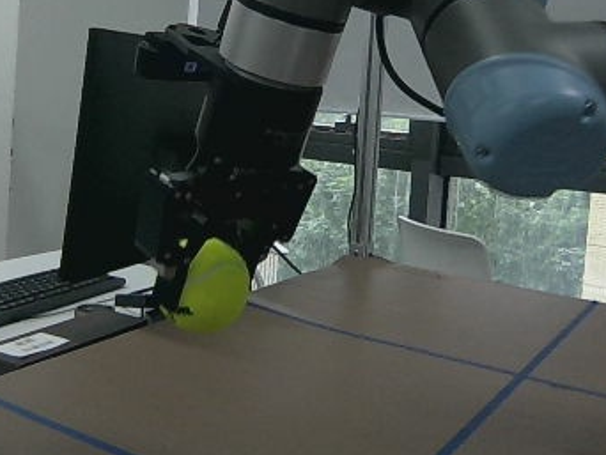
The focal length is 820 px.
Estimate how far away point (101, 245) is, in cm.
107.2
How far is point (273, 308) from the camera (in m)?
1.056
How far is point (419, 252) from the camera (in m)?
2.188
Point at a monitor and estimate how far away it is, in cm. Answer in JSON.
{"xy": [135, 119], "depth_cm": 110.1}
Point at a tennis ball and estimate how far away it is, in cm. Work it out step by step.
Pixel: (213, 296)
Opposite edges: (200, 331), (231, 246)
Size in the image = sqrt((231 - 200)**2 + (331 - 246)**2) = 90 px
Physical size ~ 6.2 cm
Distance = focal length * physical size / size in the image = 820 * 6.2 / 90 = 56.5 cm
